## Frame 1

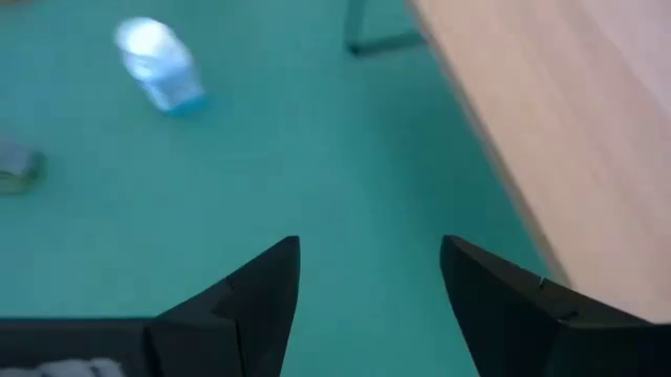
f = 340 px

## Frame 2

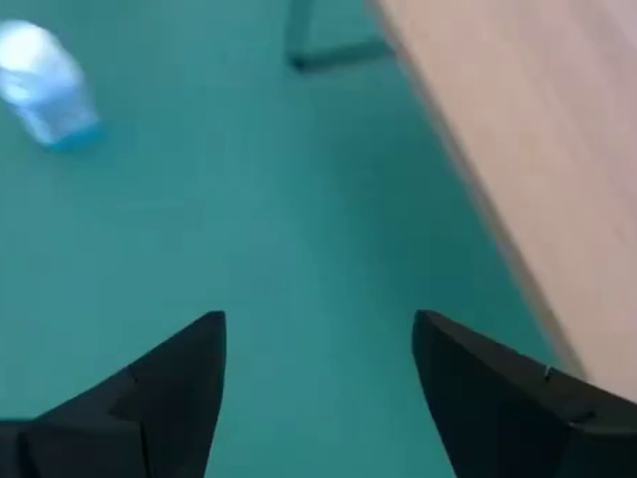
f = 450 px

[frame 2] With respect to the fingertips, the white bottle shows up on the left side of the frame.
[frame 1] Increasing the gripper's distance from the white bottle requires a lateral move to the right.
